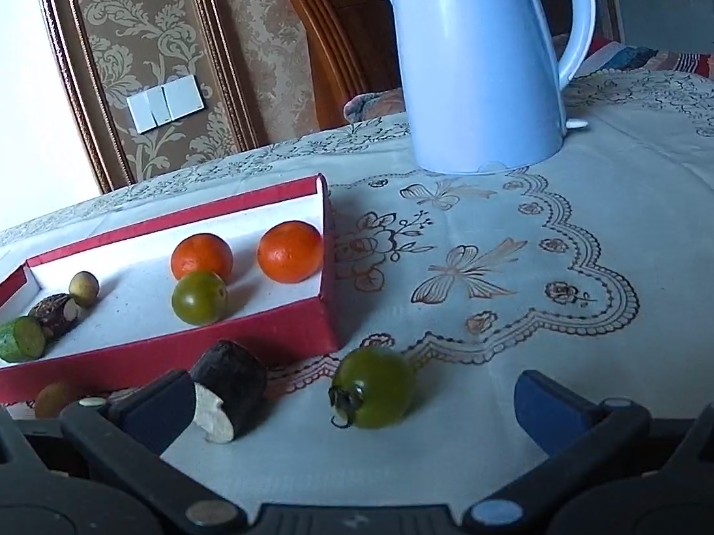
How distant is the kettle at [483, 75] from the yellow-green round tomato-like fruit at [370, 393] (mm)? Number only.
Answer: 306
Is the yellow-green round tomato-like fruit at [370, 393] more than 10 mm wide, edge to edge?
Answer: Yes
Range to the kettle (mm)? Number only.
Answer: 381
